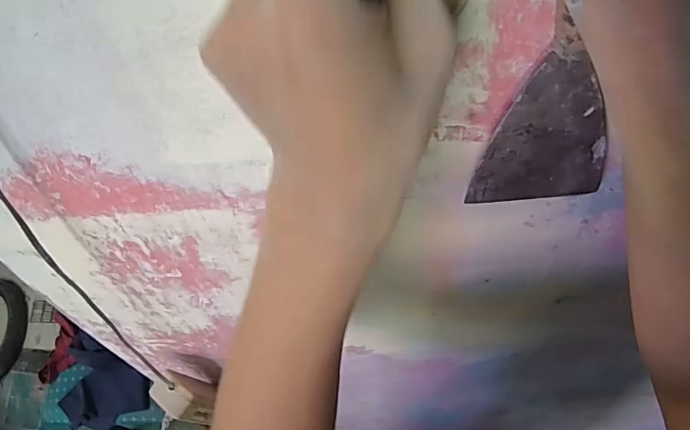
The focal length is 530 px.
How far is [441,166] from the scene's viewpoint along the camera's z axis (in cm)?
31.0

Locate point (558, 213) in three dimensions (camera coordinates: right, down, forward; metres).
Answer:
(0.146, -0.002, 0.340)

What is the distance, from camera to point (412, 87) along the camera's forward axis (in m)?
0.18

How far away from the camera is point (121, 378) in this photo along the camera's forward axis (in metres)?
1.16

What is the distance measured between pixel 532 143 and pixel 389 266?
17.2 cm

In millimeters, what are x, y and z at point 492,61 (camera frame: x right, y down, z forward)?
(71, -77, 244)

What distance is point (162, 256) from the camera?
41.7 centimetres

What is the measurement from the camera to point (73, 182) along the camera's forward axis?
1.104 feet

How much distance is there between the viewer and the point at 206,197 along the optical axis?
1.137ft

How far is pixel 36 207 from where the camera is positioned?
36.5 cm

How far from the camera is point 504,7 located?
0.22 meters

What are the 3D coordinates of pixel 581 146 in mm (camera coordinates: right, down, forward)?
(132, -41, 272)

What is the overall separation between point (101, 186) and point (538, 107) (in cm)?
28.4

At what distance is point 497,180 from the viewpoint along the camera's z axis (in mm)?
292
